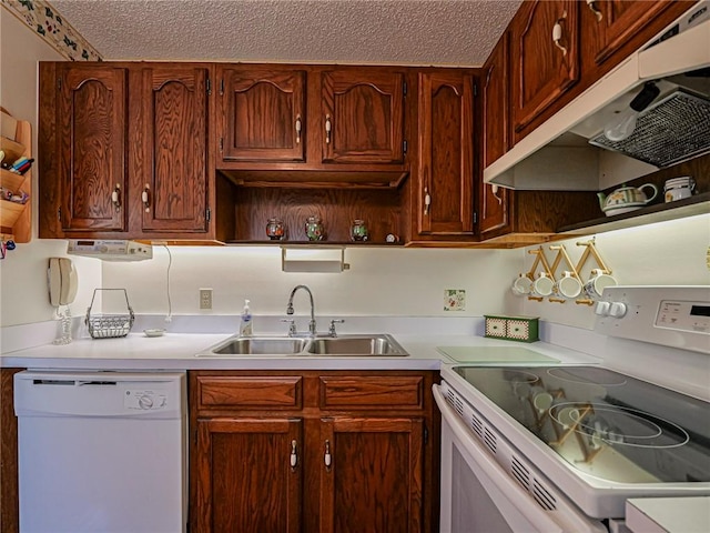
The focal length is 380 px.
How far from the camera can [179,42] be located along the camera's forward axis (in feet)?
6.15

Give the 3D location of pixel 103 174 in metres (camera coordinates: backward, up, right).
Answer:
(-1.73, 0.42, -1.14)

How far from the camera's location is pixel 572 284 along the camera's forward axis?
1595mm

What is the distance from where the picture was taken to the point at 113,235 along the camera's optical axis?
174 centimetres

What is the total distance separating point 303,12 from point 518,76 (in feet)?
3.16

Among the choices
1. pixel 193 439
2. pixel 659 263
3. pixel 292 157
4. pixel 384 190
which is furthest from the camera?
pixel 384 190

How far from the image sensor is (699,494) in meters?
0.58

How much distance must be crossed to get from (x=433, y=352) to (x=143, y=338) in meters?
1.42

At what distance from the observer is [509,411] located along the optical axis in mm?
934

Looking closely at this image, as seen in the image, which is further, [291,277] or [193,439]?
[291,277]

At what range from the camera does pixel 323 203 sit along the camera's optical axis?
6.80ft

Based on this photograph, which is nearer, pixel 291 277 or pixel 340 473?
pixel 340 473

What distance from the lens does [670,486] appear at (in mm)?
599

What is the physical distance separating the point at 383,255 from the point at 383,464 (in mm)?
1038

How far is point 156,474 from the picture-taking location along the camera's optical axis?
1423 mm

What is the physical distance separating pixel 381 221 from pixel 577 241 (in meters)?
0.94

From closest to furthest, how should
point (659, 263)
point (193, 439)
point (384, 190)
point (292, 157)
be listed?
point (659, 263)
point (193, 439)
point (292, 157)
point (384, 190)

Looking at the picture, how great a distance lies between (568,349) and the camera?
5.52 ft

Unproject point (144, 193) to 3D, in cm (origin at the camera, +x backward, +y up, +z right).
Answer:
(-172, 33, -95)

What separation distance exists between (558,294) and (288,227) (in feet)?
4.49

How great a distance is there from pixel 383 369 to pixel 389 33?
1.54m

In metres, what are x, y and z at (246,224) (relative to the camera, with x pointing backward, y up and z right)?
(-2.06, 0.23, -0.59)

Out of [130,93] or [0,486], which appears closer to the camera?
[0,486]
